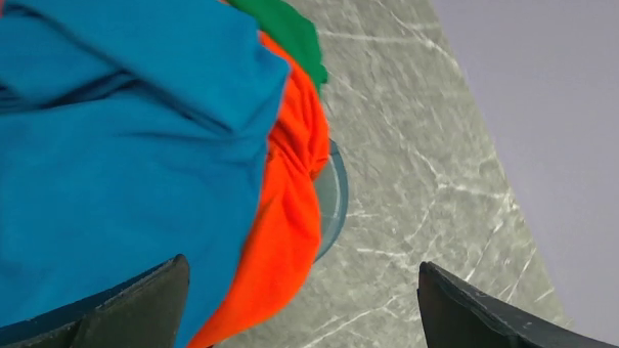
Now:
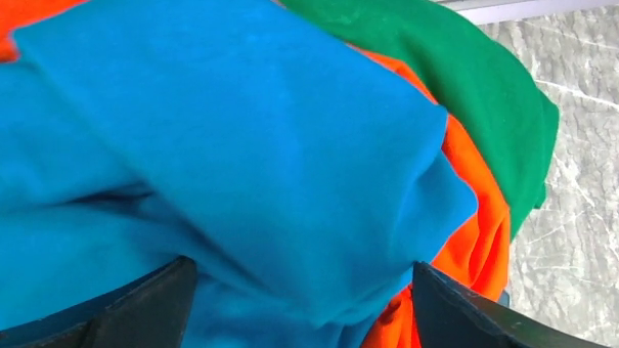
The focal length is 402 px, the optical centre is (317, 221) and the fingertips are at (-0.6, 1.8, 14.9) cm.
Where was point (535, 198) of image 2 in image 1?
[321, 72]
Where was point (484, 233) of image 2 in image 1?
[303, 94]
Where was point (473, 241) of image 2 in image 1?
[298, 98]
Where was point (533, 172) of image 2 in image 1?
[313, 56]
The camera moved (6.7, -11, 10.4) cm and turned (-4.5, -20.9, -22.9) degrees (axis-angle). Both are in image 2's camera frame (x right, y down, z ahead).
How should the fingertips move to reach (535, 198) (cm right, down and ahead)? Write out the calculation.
Same point in image 1: (321, 72)
Lens distortion: small
With the camera's turn undone = (321, 72) rotated by (4.5, 20.9, 22.9) degrees = (550, 65)
Shift in y = 65 − 198 = -133 px
Pixels from centre = 65 − 221 = -156 px
Depth = (focal length × move down − pixels from centre × move ahead) ÷ shift = (402 × (-11) − (-156) × 10.4) ÷ (-133) = (-4422 − (-1622.4)) ÷ (-133) = -2799.6 ÷ (-133) = 21.0 cm
Right of the camera ≈ 11.5 cm
Down from the camera ≈ -1.3 cm
Offset = (right, down, depth) − fingertips = (11.5, -1.3, 21.0) − (-0.6, 1.8, 14.9) = (12.1, -3.1, 6.1) cm
If I closed now, would that point be between the fingertips? no
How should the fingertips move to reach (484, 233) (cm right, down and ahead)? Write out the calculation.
Same point in image 1: (303, 94)
Lens distortion: small
With the camera's turn undone = (303, 94) rotated by (4.5, 20.9, 22.9) degrees = (518, 83)
Shift in y = 83 − 233 = -150 px
Pixels from centre = 83 − 221 = -138 px
Depth = (focal length × move down − pixels from centre × move ahead) ÷ shift = (402 × (-11) − (-138) × 10.4) ÷ (-150) = (-4422 − (-1435.2)) ÷ (-150) = -2986.8 ÷ (-150) = 19.9 cm
Right of the camera = (x − centre x) × depth ÷ focal length = (484 − 317) × 19.9 ÷ 402 = 8.3 cm
Down from the camera = (y − centre y) × depth ÷ focal length = (233 − 221) × 19.9 ÷ 402 = 0.6 cm
Offset = (right, down, depth) − fingertips = (8.3, 0.6, 19.9) − (-0.6, 1.8, 14.9) = (8.9, -1.2, 5.0) cm
If I closed now, would that point be between the fingertips? no
